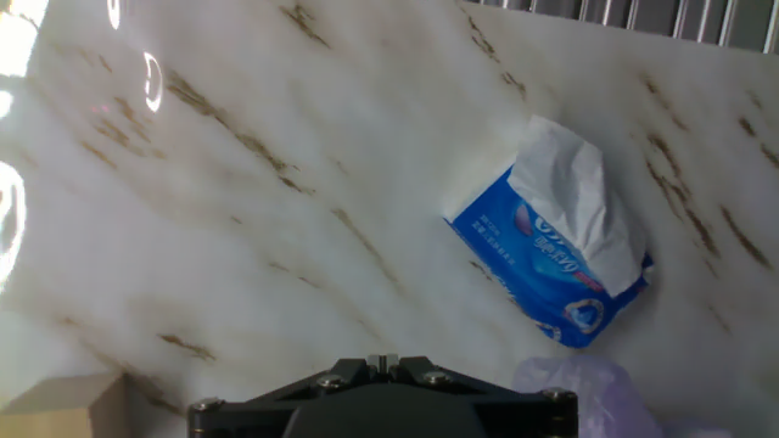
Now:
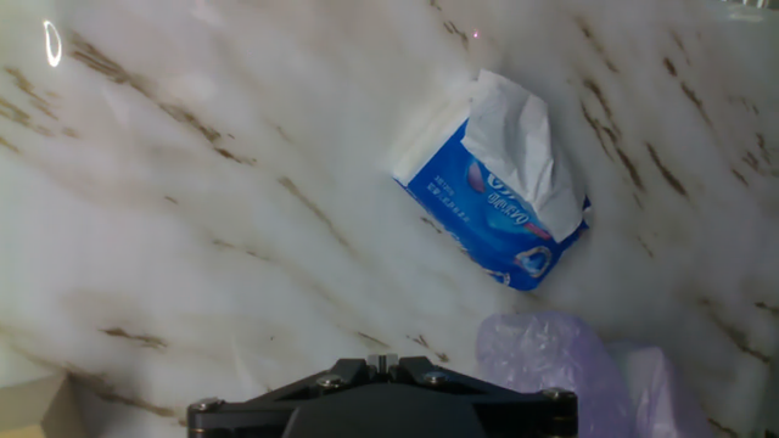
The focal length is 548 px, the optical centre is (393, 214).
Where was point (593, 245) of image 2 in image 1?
[659, 310]
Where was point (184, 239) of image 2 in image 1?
[243, 258]
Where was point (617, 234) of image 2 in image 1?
[688, 301]
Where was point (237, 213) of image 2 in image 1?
[293, 238]
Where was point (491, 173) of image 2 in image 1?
[539, 216]
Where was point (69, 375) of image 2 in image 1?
[125, 374]
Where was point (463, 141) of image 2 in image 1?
[509, 180]
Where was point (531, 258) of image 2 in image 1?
[580, 311]
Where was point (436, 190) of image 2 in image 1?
[481, 228]
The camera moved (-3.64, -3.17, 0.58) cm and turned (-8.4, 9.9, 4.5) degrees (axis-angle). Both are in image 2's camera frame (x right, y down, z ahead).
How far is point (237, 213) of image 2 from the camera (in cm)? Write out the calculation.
In image 1: (293, 238)
Lens distortion: small
Without the rotation = (293, 238) rotated by (8.4, -9.9, -4.5) degrees = (189, 169)
Disparity in x = 189 − 237 = -48 px
Pixels from centre = 189 − 393 = -204 px
Depth = (focal length × move right − pixels from centre × move ahead) / disparity = (548 × (-3.64) − (-204) × 0.58) / (-48) = (-1994.72 − (-118.32)) / (-48) = -1876.4 / (-48) = 39.1 cm
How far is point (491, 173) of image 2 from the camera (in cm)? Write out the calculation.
In image 1: (539, 216)
Lens distortion: small
Without the rotation = (539, 216) rotated by (8.4, -9.9, -4.5) degrees = (439, 129)
Disparity in x = 439 − 491 = -52 px
Pixels from centre = 439 − 393 = 46 px
Depth = (focal length × move right − pixels from centre × move ahead) / disparity = (548 × (-3.64) − 46 × 0.58) / (-52) = (-1994.72 − 26.68) / (-52) = -2021.4 / (-52) = 38.9 cm
